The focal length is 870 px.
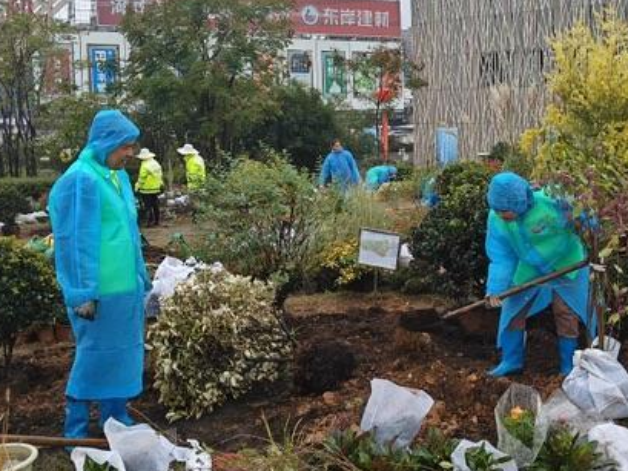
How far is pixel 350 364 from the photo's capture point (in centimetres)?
564

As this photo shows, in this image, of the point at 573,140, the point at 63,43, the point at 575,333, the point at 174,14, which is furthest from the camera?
the point at 63,43

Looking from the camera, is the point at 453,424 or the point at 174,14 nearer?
the point at 453,424

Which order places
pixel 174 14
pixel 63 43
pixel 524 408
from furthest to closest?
pixel 63 43, pixel 174 14, pixel 524 408

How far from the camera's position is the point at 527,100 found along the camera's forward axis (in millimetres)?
11132

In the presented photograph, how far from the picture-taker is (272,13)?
20.9 m

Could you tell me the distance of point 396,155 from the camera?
112 ft

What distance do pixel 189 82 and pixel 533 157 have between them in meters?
13.1

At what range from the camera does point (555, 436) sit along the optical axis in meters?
3.79

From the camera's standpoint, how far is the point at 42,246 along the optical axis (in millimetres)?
8573

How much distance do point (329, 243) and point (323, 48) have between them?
39714 millimetres

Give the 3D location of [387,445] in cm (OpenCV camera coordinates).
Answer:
(34, 94, 396)

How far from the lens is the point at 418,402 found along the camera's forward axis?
13.3 ft

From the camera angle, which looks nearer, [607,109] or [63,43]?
[607,109]

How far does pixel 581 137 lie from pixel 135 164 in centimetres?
1245

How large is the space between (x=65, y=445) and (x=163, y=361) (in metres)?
0.89

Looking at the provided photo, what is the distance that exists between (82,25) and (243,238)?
1414 inches

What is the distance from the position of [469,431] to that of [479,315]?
203 cm

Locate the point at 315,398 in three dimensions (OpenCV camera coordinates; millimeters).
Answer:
(19, 993, 5440)

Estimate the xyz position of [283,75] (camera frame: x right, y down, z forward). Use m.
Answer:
(-0.77, -4.12, 22.63)

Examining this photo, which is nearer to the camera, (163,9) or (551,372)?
(551,372)

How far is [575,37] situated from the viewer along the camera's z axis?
7.14m

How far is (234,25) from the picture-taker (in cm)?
2006
